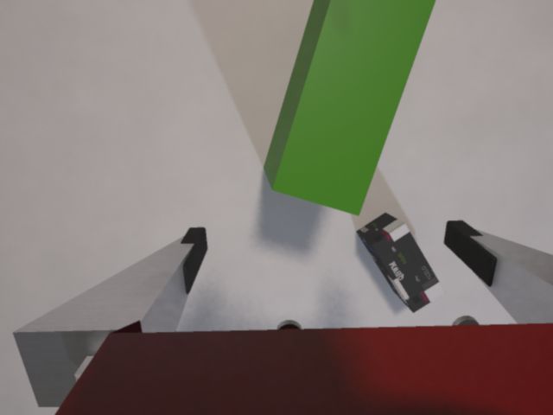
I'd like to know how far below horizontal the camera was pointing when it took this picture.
78°
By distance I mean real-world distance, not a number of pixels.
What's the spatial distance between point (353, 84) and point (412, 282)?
21.1 centimeters
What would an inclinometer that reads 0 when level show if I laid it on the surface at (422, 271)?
0°
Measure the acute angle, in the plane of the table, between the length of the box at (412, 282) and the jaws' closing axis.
58°
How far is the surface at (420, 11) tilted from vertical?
90°
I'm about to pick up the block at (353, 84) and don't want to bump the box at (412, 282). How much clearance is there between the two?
6.8 centimeters
